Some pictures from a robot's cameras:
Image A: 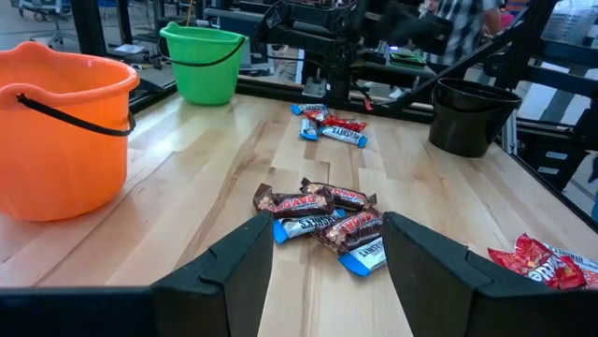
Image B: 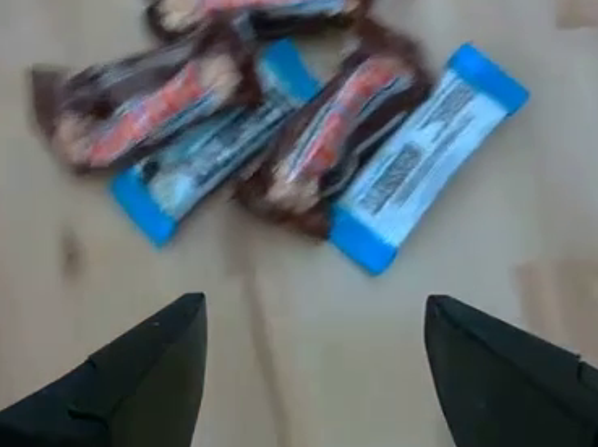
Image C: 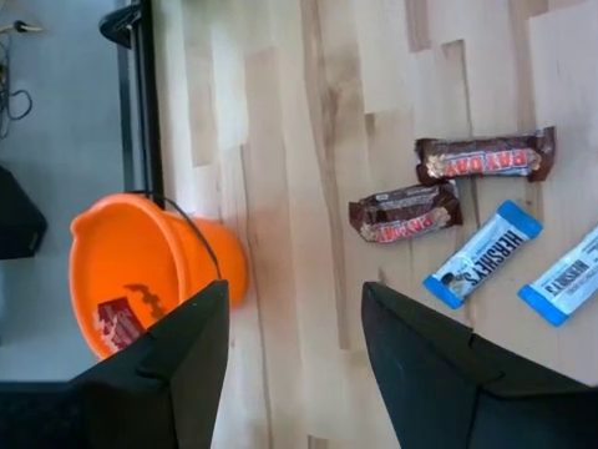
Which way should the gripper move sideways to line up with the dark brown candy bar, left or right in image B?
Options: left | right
right
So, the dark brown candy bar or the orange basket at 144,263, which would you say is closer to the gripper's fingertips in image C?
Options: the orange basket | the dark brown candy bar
the dark brown candy bar
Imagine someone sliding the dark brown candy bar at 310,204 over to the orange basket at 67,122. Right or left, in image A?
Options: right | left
left
